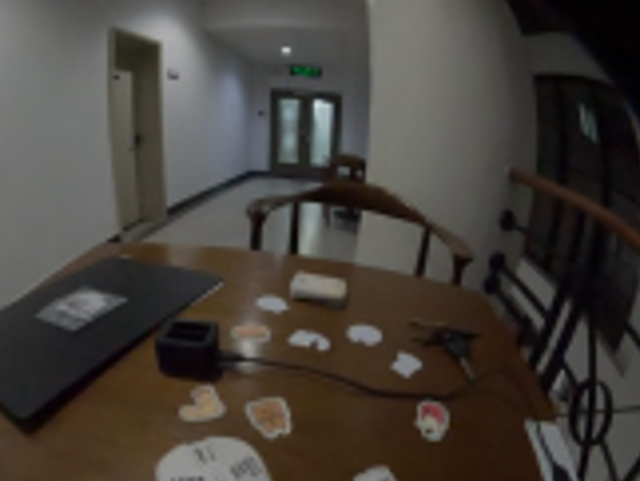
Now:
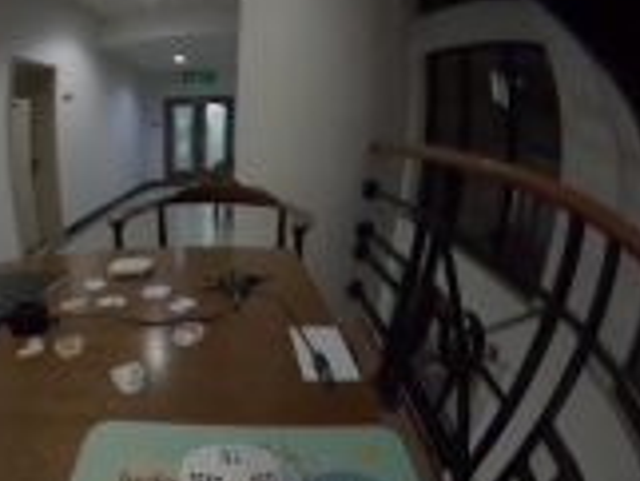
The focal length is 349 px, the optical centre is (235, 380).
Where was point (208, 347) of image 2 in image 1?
[459, 446]
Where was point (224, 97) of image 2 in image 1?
[331, 94]
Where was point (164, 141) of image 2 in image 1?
[270, 131]
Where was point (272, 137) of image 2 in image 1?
[412, 146]
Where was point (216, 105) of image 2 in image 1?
[323, 101]
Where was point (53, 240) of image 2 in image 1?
[154, 219]
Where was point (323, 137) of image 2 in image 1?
[467, 156]
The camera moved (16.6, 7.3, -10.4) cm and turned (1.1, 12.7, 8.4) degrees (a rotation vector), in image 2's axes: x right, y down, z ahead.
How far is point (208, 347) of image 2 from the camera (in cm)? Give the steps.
In image 1: (459, 446)
Lens distortion: too large to triangulate
Estimated depth ≈ 38.0 cm
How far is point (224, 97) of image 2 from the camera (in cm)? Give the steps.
In image 1: (331, 94)
Lens distortion: too large to triangulate
Estimated depth ≈ 502.2 cm
